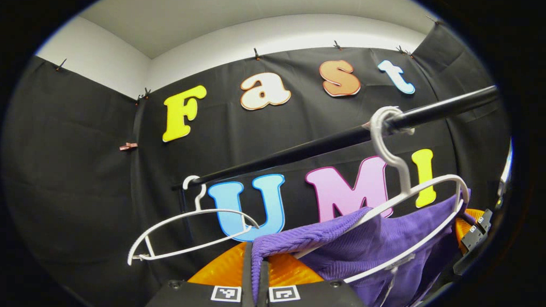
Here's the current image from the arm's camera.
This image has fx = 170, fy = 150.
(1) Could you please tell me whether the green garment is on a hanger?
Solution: The garment on the hanger is purple, not green.
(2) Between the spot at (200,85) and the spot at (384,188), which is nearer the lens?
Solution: The spot at (384,188) is closer.
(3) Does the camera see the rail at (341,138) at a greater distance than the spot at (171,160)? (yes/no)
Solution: no
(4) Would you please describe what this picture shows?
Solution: A fisheye view from a gripper shows white hangers, one with a purple garment on it, near a dark rail, with colourful letters on the backdrop behind.
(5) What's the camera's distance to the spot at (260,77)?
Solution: It's about 31.1 inches away.
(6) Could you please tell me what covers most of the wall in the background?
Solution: Black fabric.
